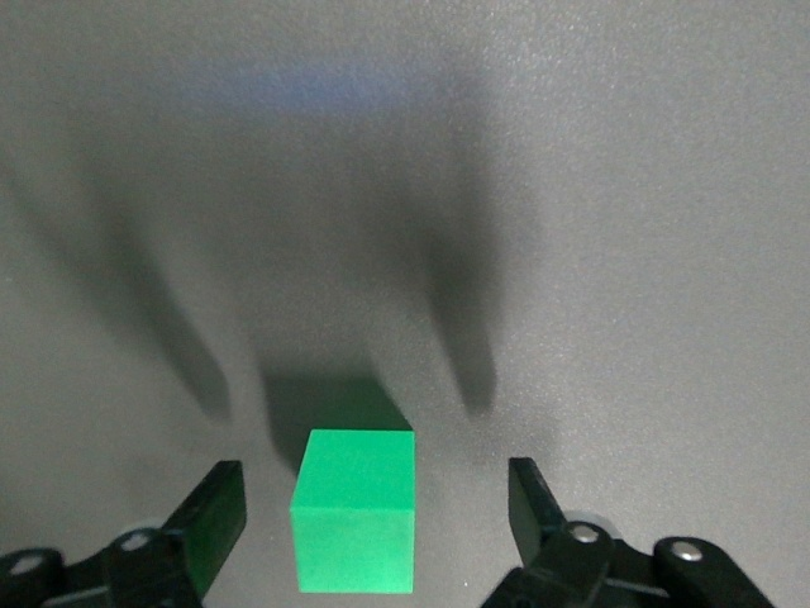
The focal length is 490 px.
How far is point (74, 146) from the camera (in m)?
0.13
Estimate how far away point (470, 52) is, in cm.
11.7
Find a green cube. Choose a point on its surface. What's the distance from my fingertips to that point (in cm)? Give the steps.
Where the fingertips would meet: pixel (378, 495), depth ~ 16.4 cm
Green cube: pixel (352, 509), depth ~ 13.7 cm
Ahead = object depth - fingertip depth = 13.7 - 16.4 = -2.7 cm
Right of the fingertips ~ -0.5 cm
Down from the fingertips ~ -0.6 cm
Total distance = sqrt(ahead**2 + right**2 + down**2) = sqrt((-2.7)**2 + (-0.5)**2 + (-0.6)**2) = 2.8 cm
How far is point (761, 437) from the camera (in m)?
0.16
